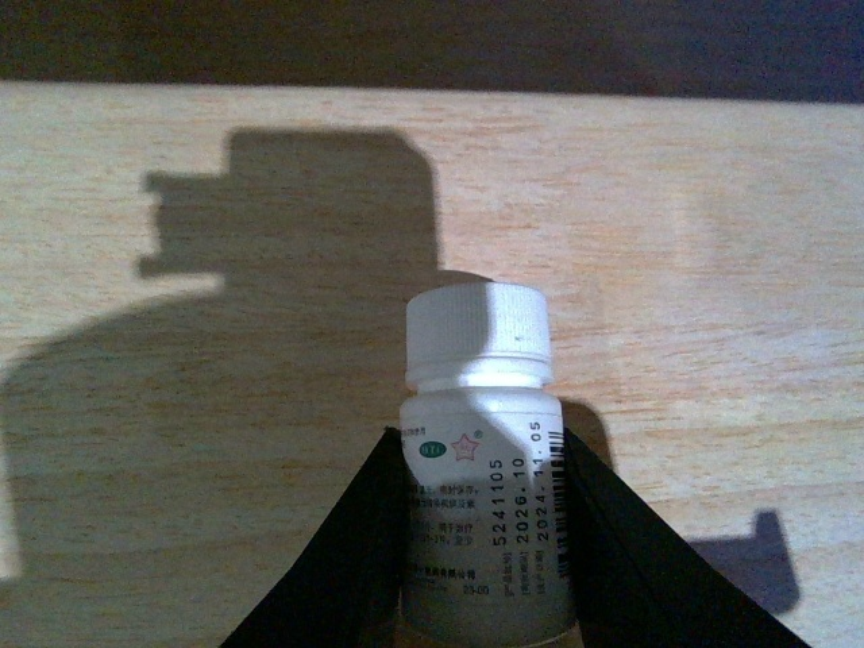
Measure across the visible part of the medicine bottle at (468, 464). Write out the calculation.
Actual span ≈ 2.6 cm
Edge pixels: (407, 464), (566, 464)
Span in the image = 566 - 407 = 159 px
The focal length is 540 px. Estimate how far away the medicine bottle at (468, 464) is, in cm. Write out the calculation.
Depth = focal length · actual span / span in the image = 540 · 2.6 / 159 = 8.8 cm
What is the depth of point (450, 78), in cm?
13.6
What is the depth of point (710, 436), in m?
0.118
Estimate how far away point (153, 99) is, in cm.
12.7
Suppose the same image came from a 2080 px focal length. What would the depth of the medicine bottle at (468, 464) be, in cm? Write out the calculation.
Depth = focal length · actual span / span in the image = 2080 · 2.6 / 159 = 34.0 cm
